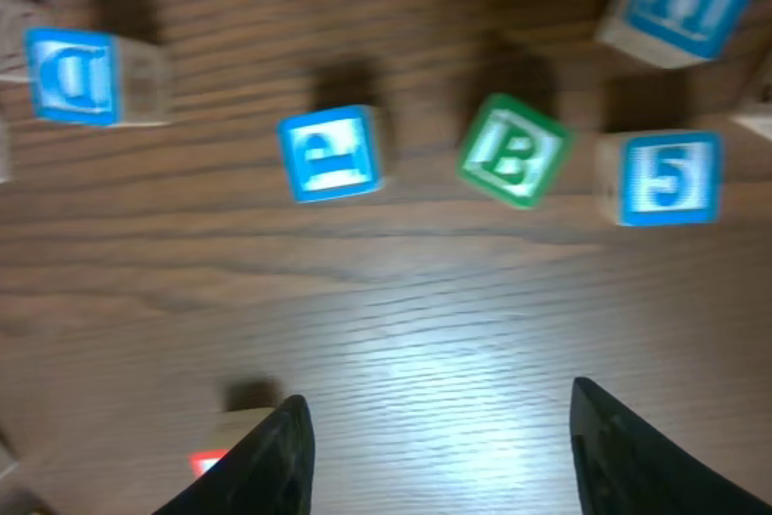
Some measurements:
How much should the end effector move right or left, up or down, and forward or back to get to the blue-topped block at x=328, y=145? Reply in plain English. 1.4 inches to the left, 1.6 inches up and 3.5 inches forward, relative to the hand.
